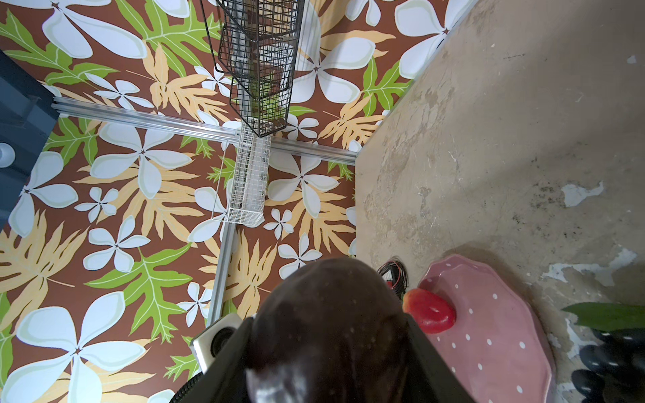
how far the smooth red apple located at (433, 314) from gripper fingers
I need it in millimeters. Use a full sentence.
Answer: The gap between the jaw tips and the smooth red apple located at (433, 314) is about 300 mm.
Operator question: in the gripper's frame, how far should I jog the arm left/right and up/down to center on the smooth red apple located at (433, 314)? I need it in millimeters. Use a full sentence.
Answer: In the gripper frame, pointing the fingers straight at the smooth red apple located at (433, 314) calls for a shift of 161 mm to the right and 194 mm down.
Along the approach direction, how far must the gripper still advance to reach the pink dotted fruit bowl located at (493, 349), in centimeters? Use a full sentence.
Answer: Ignoring sideways offset, the pink dotted fruit bowl located at (493, 349) is ahead of the fingertips along the gripper's axis by 10.6 cm.
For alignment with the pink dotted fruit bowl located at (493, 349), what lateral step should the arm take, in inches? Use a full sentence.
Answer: The left/right displacement of the pink dotted fruit bowl located at (493, 349) relative to the tool tip is 8.0 in to the right.
